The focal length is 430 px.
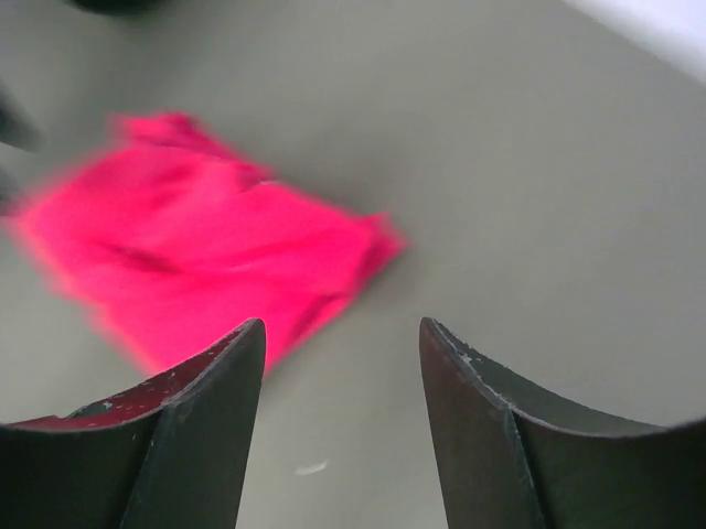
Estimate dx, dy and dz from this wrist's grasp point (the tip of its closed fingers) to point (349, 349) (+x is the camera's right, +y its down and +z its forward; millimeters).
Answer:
(1, 36, 146)

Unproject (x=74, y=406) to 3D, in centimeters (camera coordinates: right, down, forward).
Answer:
(-19.9, 9.9, 30.6)

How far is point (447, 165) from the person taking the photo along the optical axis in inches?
12.58

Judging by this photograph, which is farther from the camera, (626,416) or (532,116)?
(532,116)

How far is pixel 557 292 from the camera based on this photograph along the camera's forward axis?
29.0 centimetres

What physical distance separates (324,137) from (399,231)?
0.097 m

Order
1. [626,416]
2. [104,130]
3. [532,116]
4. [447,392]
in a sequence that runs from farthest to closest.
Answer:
[104,130] > [532,116] > [626,416] > [447,392]

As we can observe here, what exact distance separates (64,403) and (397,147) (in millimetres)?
307

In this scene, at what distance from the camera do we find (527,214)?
0.305 m

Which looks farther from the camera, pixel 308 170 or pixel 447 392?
pixel 308 170

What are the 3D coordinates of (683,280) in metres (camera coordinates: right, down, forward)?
(0.220, 0.008, 0.284)

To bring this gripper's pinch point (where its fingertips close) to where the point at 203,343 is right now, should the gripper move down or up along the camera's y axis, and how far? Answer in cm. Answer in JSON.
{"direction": "down", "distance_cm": 2.7}

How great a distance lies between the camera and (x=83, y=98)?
1.206 feet

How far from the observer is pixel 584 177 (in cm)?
30.7

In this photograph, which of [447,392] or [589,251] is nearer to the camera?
[447,392]

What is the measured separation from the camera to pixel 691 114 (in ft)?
1.019

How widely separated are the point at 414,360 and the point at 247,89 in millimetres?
252

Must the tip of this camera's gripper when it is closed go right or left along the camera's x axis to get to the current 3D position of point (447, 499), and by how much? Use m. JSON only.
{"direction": "right", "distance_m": 0.028}

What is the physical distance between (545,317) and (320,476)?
18.1 cm

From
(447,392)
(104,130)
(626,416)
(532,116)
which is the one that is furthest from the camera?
(104,130)

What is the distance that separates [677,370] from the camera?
0.889 feet

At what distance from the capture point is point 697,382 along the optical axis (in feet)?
0.880

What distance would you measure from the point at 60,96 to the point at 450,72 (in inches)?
13.10

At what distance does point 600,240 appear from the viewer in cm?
29.6

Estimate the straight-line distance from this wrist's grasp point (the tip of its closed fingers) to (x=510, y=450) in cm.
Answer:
8.6

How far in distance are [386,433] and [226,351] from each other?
7.91 inches

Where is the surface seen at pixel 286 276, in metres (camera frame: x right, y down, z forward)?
(-0.041, 0.005, 0.267)
